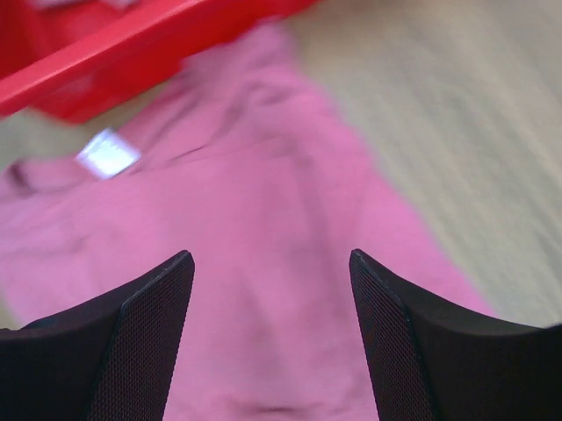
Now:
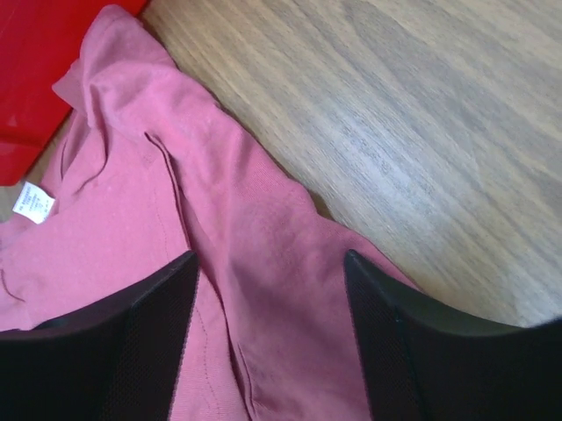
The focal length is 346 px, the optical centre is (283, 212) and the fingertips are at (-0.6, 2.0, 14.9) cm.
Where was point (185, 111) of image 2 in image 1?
[332, 128]
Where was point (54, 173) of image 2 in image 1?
[146, 131]
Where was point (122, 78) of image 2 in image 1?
[275, 84]
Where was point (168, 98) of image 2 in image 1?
[316, 112]
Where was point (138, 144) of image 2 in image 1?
[269, 136]
